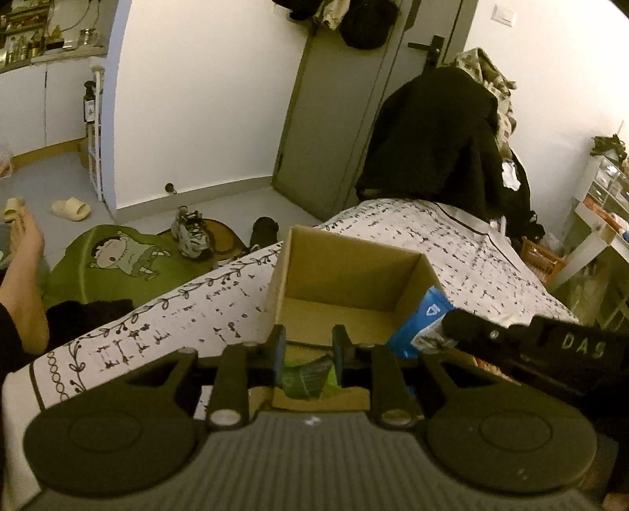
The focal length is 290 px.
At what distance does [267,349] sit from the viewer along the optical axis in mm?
103

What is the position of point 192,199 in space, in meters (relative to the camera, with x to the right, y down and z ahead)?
(-0.566, -0.299, 1.299)

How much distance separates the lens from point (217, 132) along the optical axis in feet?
3.96

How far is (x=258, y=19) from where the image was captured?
945 millimetres

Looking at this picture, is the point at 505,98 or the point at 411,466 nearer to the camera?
the point at 411,466

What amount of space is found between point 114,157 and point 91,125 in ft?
1.27

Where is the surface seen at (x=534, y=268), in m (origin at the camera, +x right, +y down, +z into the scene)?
(0.553, 0.016, 0.569)

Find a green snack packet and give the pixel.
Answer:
(309, 377)

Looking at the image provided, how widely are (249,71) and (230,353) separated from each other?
138.5cm

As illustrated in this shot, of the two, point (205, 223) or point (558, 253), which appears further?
point (205, 223)

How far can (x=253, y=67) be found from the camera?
111.8 cm

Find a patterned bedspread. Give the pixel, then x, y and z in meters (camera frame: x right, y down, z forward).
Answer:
[491,252], at (0.408, -0.022, 0.571)

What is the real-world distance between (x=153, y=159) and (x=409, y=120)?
100.1cm

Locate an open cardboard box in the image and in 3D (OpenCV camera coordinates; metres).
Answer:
[346,275], at (0.040, 0.016, 0.329)

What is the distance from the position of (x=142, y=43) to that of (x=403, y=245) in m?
1.09

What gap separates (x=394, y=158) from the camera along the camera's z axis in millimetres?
652

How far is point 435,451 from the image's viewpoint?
0.04 metres

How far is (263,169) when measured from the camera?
157.0cm

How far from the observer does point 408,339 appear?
7.08 inches

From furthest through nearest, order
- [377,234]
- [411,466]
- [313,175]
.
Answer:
[313,175] → [377,234] → [411,466]
